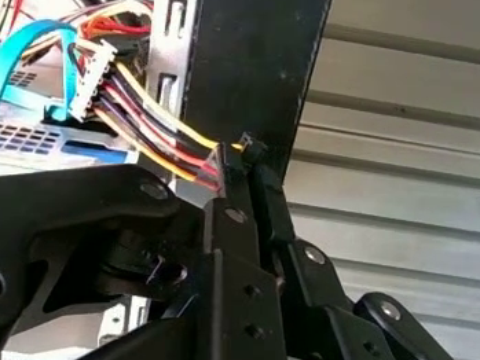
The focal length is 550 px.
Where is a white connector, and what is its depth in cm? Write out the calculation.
Location: (99, 61)
Edges: (73, 115), (108, 45)
Size in the image = √((108 - 73)² + (115 - 45)²) = 78 px
Actual size ≈ 2.3 cm
Distance from the camera = focal length × actual size / size in the image = 550 × 2.3 / 78 = 16.2 cm
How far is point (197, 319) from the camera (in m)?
0.090
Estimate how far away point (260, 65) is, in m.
0.160
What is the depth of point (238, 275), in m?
0.097
